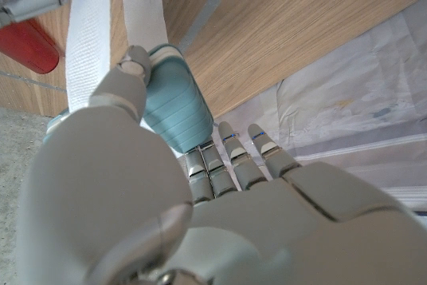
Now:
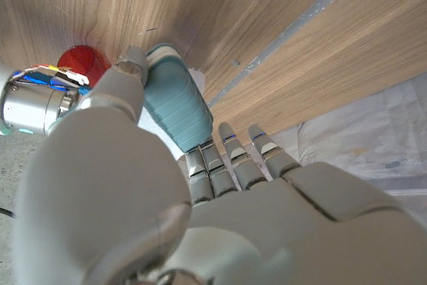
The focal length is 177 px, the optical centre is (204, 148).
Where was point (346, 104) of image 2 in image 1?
[329, 52]
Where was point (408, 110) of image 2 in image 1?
[399, 48]
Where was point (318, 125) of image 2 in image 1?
[298, 81]
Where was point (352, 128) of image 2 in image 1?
[336, 79]
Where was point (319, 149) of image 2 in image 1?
[300, 107]
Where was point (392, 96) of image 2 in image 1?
[381, 34]
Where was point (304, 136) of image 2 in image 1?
[284, 95]
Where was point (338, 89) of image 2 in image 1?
[322, 30]
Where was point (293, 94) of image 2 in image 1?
[270, 40]
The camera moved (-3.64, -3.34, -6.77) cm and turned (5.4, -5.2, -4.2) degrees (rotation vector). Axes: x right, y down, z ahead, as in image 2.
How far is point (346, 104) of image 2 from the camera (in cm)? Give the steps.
Same point in image 1: (329, 52)
Lens distortion: small, but non-square pixels can throw off triangulation
Depth by eye ≈ 43.8 cm
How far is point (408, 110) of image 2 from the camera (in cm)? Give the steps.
Same point in image 1: (399, 48)
Lens distortion: small, but non-square pixels can throw off triangulation
Depth by eye ≈ 34.2 cm
